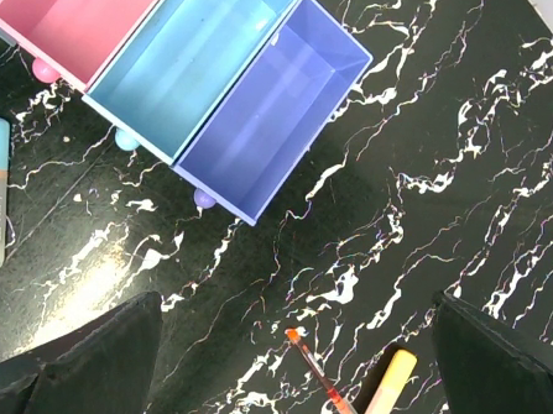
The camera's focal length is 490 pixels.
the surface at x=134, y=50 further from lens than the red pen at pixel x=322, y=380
Nope
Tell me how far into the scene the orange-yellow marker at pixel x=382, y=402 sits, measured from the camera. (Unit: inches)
18.9
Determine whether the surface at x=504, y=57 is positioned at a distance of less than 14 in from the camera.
Nope
